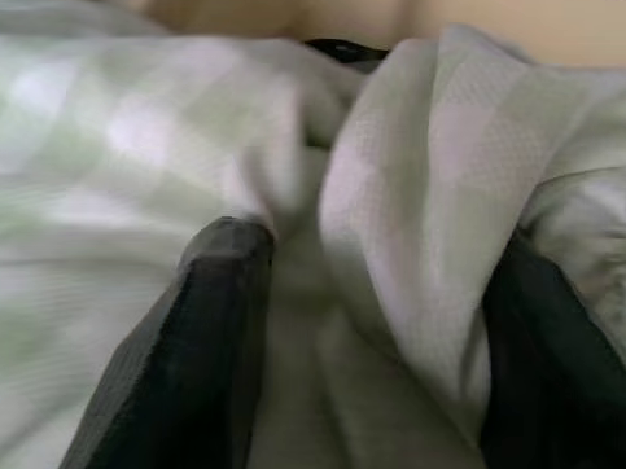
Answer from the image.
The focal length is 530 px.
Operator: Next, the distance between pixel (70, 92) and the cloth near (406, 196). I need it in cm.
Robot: 7.2 cm.
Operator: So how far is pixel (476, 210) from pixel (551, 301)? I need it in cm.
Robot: 1.6 cm.
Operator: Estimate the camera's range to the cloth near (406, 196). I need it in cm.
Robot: 7.7 cm.
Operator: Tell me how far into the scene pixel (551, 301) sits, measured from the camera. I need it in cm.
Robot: 6.4 cm.
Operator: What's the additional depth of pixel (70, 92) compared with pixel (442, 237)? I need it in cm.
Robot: 3.2 cm.
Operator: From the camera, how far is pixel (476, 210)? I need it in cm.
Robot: 7.3 cm.
